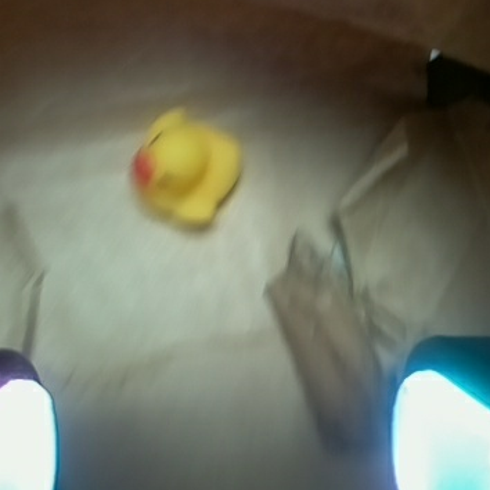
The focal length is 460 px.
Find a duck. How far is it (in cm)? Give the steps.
Pixel: (187, 162)
Edges: (143, 145), (229, 195)
Size in pixels = sqrt((229 - 143)^2 + (195 - 145)^2) = 99 px
Actual size: about 3.1 cm
Depth = focal length * actual size / size in pixels = 460 * 3.1 / 99 = 14.4 cm
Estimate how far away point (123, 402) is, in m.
0.131
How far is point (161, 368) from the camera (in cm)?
13.4
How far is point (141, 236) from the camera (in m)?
0.144
